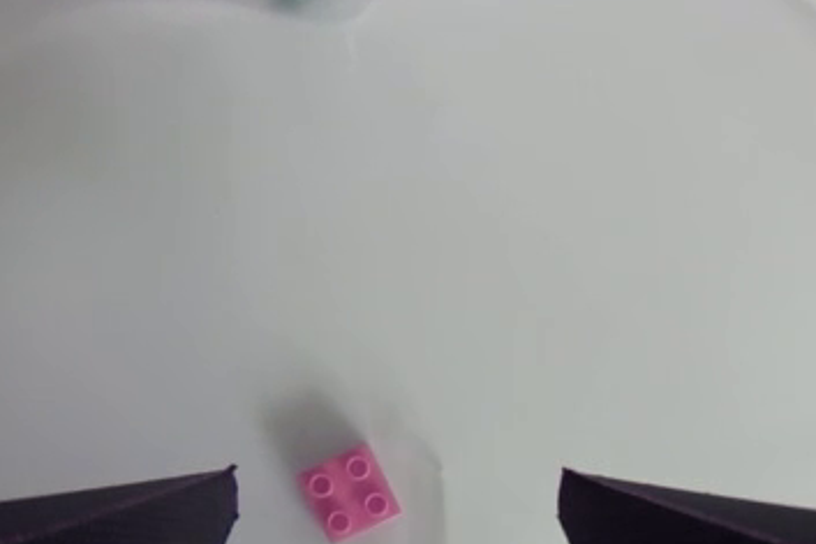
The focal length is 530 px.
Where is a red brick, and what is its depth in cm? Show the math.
Location: (350, 491)
Edges: (312, 511), (385, 476)
Size in the image = √((385 − 312)² + (511 − 476)²) = 81 px
True size ≈ 3.3 cm
Distance = focal length × true size / size in the image = 530 × 3.3 / 81 = 21.6 cm
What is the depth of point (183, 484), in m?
0.08
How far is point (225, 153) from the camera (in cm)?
25.9
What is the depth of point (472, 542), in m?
0.21
